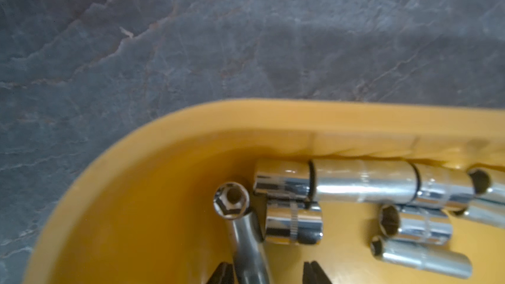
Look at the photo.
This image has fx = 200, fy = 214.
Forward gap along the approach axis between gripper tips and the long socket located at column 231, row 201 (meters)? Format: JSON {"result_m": 0.006}
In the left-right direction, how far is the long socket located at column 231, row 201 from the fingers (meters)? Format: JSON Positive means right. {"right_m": -0.016}
